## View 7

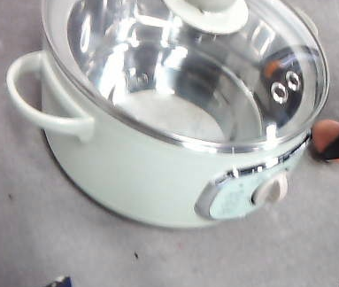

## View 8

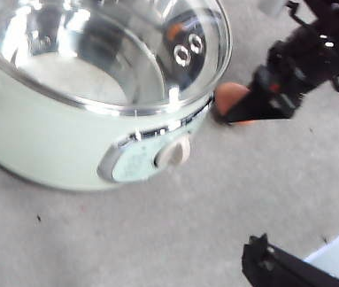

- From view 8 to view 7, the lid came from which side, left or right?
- Left.
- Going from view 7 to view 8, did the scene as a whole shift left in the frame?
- Yes.
